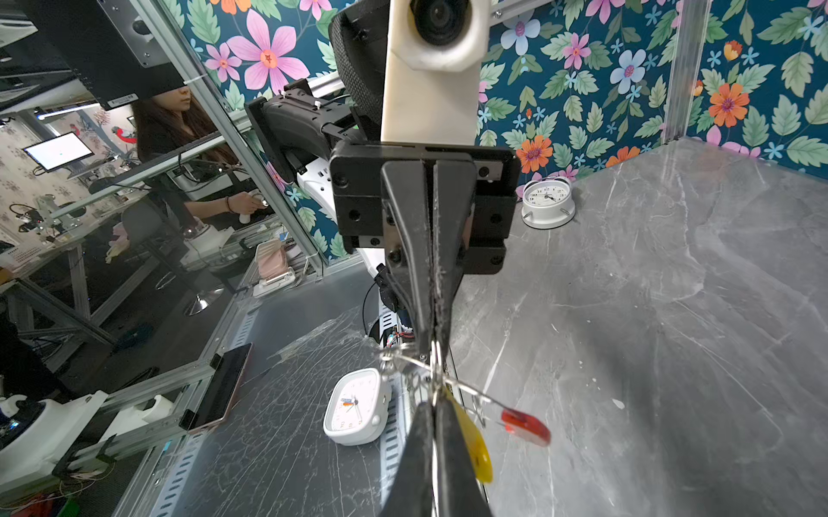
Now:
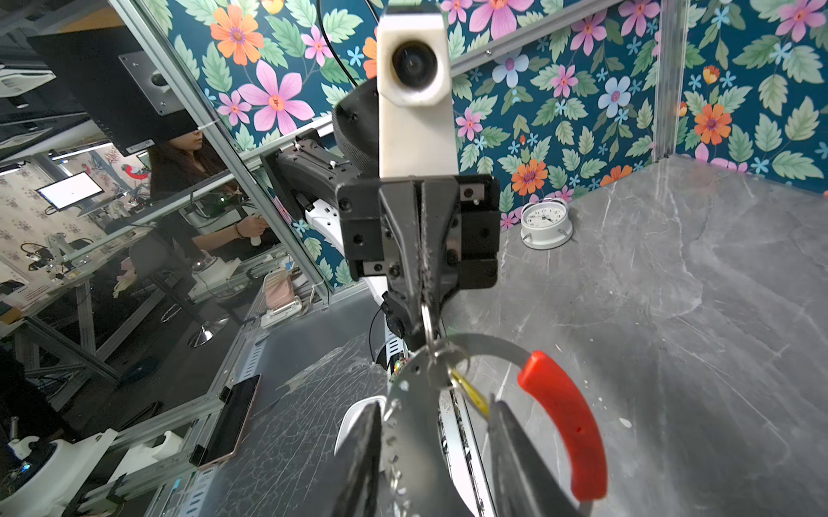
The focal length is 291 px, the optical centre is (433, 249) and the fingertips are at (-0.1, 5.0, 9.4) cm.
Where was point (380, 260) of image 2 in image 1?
[378, 235]
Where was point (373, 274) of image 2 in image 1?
[368, 247]
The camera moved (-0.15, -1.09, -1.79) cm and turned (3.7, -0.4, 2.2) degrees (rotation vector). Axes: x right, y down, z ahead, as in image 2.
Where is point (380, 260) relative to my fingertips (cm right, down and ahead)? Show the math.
In image 1: (378, 235)
Lens distortion: small, but non-square pixels can throw off triangulation
Estimated depth ≈ 19.5 cm
Right of the camera = (x - centre x) · depth / focal length = (380 - 433) · 19.5 / 291 = -3.6 cm
Down from the camera = (y - centre y) · depth / focal length = (260 - 249) · 19.5 / 291 = 0.7 cm
From the fingertips = (right, down, depth) - fingertips = (-3.6, 0.7, 19.5) - (-0.1, 5.0, 9.4) = (-3.5, -4.3, 10.1) cm
If I closed now, would that point be between the fingertips? no
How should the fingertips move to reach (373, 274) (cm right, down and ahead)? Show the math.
In image 1: (368, 247)
Lens distortion: small, but non-square pixels can throw off triangulation
Estimated depth ≈ 20.6 cm
Right of the camera = (x - centre x) · depth / focal length = (373 - 433) · 20.6 / 291 = -4.2 cm
Down from the camera = (y - centre y) · depth / focal length = (274 - 249) · 20.6 / 291 = 1.8 cm
From the fingertips = (right, down, depth) - fingertips = (-4.2, 1.8, 20.6) - (-0.1, 5.0, 9.4) = (-4.1, -3.2, 11.2) cm
If I closed now, would that point be between the fingertips? no
